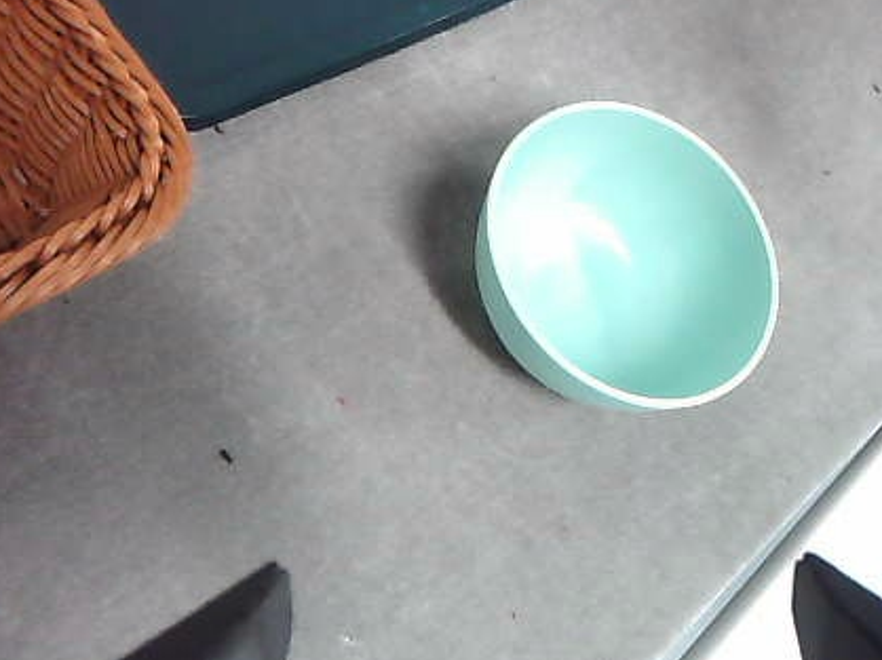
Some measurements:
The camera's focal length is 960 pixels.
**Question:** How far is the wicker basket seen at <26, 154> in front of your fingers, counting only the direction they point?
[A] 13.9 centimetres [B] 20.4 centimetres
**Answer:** B

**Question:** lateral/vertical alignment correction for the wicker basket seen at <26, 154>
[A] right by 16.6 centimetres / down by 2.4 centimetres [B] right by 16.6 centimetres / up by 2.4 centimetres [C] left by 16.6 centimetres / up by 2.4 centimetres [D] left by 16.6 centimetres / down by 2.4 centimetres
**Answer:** C

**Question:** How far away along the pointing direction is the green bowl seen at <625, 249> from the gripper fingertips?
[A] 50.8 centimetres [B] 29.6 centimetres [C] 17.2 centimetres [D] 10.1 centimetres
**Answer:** B

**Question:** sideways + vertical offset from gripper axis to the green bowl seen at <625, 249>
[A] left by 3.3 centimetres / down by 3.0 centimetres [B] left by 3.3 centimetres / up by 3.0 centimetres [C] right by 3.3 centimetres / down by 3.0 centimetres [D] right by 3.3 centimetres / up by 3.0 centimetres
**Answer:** C

